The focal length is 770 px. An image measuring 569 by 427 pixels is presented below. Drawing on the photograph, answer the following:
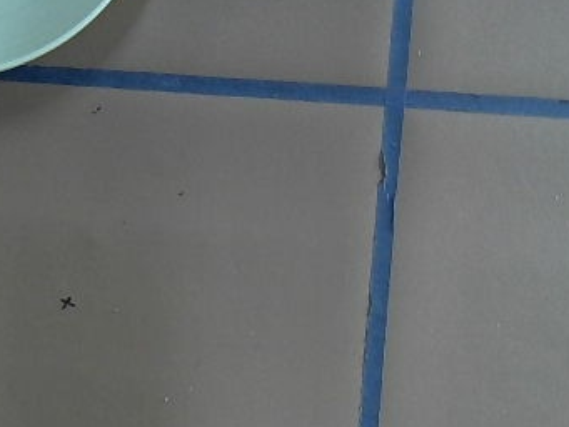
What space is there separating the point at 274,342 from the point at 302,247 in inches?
2.10

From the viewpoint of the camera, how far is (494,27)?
0.44 metres

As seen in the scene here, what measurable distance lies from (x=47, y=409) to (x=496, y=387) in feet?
0.79

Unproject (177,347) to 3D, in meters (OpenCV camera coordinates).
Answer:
(-0.057, 0.072, 0.409)

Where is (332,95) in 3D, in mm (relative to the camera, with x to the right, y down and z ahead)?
(25, -63, 427)

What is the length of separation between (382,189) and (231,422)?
149mm

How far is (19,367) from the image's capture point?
0.40m

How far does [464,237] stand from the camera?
424mm

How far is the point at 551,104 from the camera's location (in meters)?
0.43

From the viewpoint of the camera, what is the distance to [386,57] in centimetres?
43.1

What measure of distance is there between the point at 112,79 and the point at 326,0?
12.3 centimetres

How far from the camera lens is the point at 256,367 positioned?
16.14 inches

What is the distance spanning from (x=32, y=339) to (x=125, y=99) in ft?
0.46

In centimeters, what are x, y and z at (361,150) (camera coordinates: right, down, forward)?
(4.0, -3.3, 42.5)

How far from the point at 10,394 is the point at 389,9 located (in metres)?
0.29

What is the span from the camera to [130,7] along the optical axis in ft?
1.40

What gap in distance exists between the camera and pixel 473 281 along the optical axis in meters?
0.42

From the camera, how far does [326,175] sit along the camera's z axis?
0.42 meters
